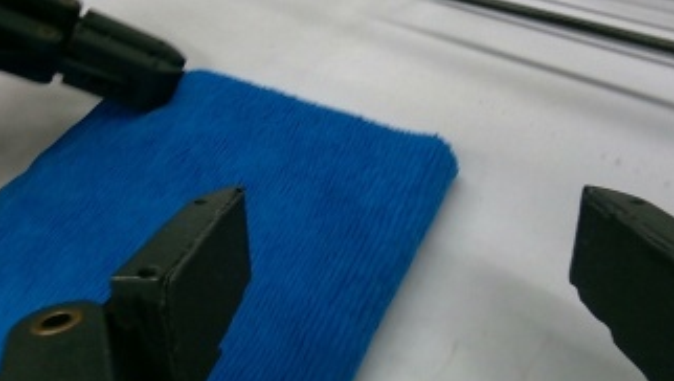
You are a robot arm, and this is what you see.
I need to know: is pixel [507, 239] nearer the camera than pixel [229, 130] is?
Yes.
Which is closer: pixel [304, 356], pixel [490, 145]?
Pixel [304, 356].
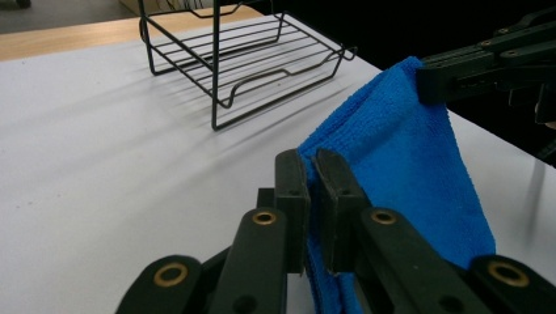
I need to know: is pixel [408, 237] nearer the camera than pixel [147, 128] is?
Yes.
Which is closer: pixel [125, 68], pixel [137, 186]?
Pixel [137, 186].
